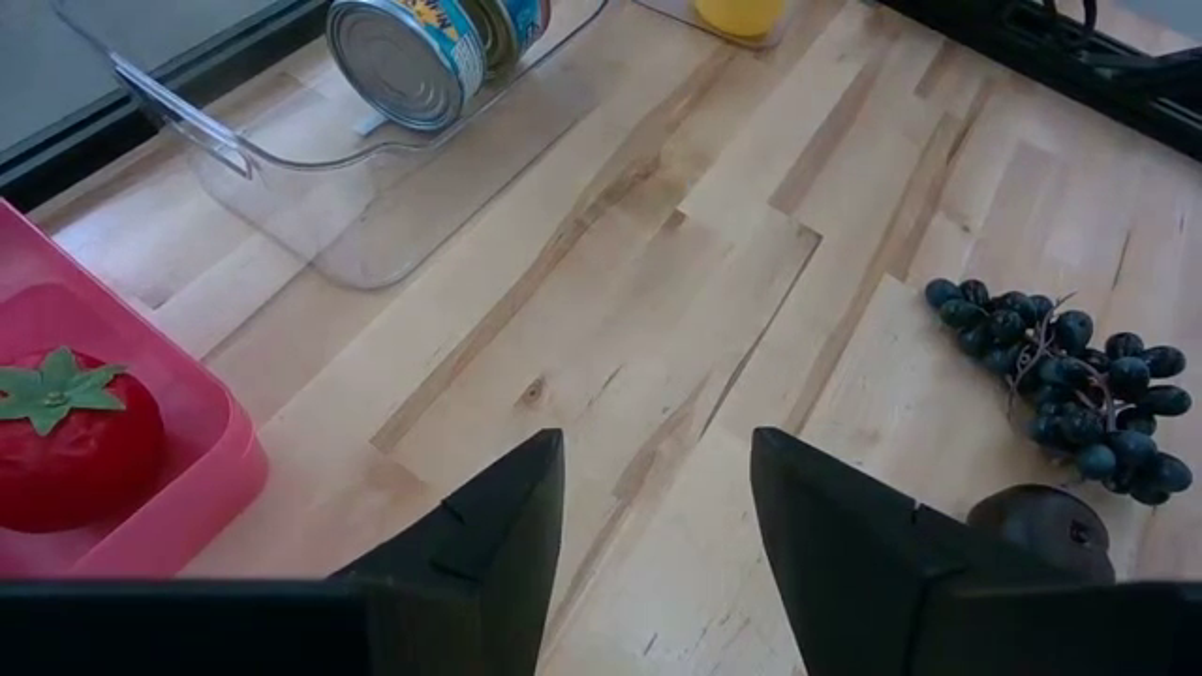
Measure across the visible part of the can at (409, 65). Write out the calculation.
Real span ≈ 8.7 cm
Edges: (339, 65), (485, 65)
Apparent span = 485 − 339 = 146 px
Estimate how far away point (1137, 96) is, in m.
0.480
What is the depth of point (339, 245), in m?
0.339
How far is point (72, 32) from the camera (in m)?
0.371
